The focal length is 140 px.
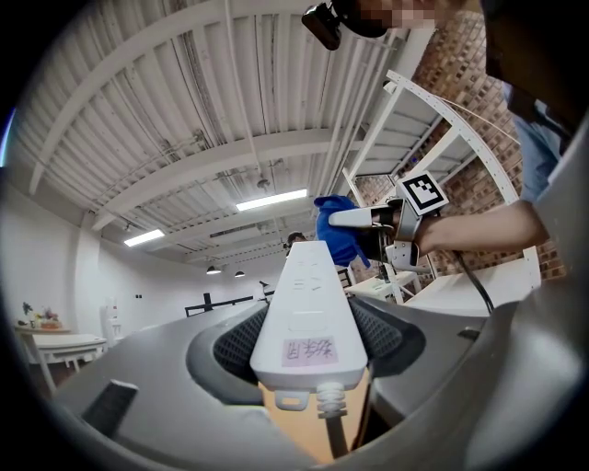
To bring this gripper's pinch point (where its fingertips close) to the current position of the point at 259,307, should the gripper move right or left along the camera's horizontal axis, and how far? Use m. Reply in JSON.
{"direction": "left", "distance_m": 0.035}

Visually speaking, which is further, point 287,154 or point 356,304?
point 287,154

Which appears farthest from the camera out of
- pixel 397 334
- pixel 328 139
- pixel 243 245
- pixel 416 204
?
pixel 243 245

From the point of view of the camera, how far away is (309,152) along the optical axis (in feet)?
5.864

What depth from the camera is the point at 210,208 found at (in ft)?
8.816

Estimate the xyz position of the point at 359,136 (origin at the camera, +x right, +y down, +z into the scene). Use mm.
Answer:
(913, -1572, 1916)

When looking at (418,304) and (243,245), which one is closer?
(418,304)

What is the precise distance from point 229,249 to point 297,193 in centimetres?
311.0

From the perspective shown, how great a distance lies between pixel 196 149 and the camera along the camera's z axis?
1.447 metres

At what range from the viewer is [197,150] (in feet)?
4.807

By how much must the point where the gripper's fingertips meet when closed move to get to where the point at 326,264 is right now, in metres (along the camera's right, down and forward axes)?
(0.013, -0.024, 0.016)

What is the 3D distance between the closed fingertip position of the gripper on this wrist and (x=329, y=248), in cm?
12.1

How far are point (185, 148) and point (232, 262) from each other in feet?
12.876

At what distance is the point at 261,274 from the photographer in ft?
14.693

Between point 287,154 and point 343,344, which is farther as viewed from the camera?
point 287,154

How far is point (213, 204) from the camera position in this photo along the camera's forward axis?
8.573 ft

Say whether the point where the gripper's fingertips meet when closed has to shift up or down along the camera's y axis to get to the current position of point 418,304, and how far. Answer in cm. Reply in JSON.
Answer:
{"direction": "down", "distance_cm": 49.3}

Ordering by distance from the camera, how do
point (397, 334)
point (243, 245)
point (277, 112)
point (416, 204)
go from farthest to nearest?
1. point (243, 245)
2. point (277, 112)
3. point (416, 204)
4. point (397, 334)

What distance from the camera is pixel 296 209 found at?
11.001 ft

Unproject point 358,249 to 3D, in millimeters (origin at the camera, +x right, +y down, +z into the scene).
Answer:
(85, 26, 206)

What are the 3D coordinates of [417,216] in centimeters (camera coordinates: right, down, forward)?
(15.1, -2.1, 15.4)

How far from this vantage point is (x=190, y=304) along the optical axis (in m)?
3.318

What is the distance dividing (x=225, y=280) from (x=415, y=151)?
5.571 meters

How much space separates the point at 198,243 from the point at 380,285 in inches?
181.83

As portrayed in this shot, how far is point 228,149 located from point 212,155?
0.764ft

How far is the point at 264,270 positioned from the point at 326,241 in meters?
4.690

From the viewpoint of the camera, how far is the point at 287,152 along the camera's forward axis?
1.690m
